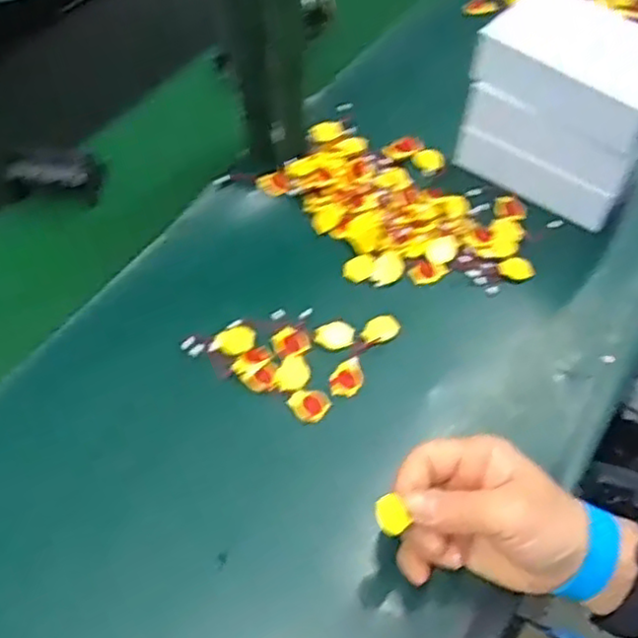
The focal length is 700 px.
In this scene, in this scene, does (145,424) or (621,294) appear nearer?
(145,424)

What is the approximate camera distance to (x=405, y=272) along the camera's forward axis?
1.778 feet

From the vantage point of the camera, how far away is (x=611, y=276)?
1.790ft

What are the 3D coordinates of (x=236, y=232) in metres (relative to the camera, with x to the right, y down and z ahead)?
(-0.064, -0.067, 0.555)

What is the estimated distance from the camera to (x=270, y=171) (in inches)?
23.11

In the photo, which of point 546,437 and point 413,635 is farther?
point 546,437

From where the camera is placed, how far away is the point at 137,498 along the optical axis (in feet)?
1.431

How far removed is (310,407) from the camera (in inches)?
18.59

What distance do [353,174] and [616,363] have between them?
0.835 ft

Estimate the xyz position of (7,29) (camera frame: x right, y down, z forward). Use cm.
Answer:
(-31.8, -29.6, 75.7)

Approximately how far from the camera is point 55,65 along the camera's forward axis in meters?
0.808

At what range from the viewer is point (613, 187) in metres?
0.529

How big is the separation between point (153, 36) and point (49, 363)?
0.543 metres

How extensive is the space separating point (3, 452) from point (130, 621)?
128 mm

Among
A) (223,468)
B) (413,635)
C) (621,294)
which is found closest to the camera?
(413,635)

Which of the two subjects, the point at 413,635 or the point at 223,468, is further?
the point at 223,468

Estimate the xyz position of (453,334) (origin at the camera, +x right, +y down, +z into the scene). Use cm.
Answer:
(9.9, 1.2, 51.3)

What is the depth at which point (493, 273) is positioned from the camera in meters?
0.541

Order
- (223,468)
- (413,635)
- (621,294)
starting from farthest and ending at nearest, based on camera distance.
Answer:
1. (621,294)
2. (223,468)
3. (413,635)

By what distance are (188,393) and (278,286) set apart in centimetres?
11.0

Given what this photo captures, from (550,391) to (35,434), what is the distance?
33.9 centimetres

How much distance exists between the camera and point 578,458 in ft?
1.444

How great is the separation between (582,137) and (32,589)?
1.564 ft
